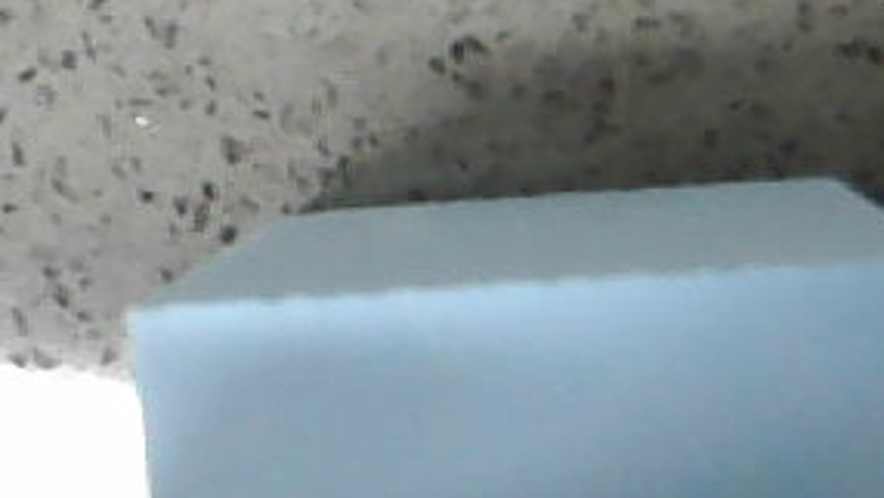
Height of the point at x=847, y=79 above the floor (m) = 0.000
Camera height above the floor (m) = 0.168
